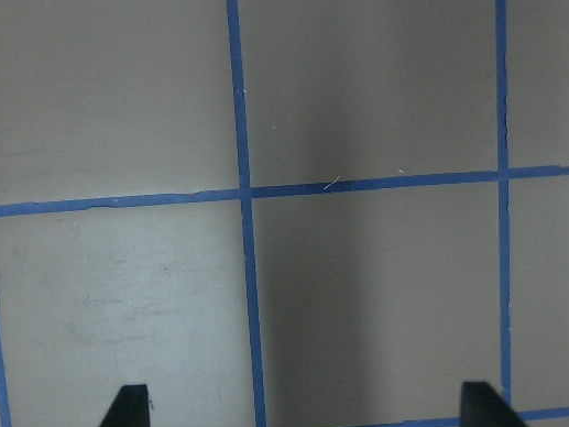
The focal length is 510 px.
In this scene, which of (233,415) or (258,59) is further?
(233,415)

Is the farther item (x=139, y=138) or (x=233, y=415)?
(x=233, y=415)

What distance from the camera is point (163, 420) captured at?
19.12 inches

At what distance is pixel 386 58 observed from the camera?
46.4 centimetres

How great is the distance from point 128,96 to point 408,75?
0.835 feet

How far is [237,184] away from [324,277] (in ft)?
0.394

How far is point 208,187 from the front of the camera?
465 mm

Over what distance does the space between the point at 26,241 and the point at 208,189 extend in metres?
0.173

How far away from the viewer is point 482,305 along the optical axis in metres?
0.496

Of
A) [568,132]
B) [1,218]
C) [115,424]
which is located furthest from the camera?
[568,132]

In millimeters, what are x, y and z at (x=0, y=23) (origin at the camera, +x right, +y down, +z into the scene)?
(-250, -167, 436)

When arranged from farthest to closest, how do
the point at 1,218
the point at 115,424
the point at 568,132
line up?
1. the point at 568,132
2. the point at 1,218
3. the point at 115,424

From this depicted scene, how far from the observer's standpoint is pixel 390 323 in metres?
0.491

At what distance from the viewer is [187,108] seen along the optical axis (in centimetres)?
45.6

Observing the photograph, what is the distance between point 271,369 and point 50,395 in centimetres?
21.1

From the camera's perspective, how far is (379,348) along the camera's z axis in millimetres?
493

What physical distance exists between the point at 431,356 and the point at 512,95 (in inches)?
10.09

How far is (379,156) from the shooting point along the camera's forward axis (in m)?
0.473

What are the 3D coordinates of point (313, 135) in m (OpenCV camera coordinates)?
(0.026, -0.071, 0.467)

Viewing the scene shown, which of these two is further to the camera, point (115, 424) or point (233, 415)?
point (233, 415)

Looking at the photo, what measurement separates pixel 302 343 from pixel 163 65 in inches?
11.34

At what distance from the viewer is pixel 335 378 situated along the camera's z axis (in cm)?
49.3

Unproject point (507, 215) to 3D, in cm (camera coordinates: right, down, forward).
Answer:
(21.0, 0.1, 48.8)
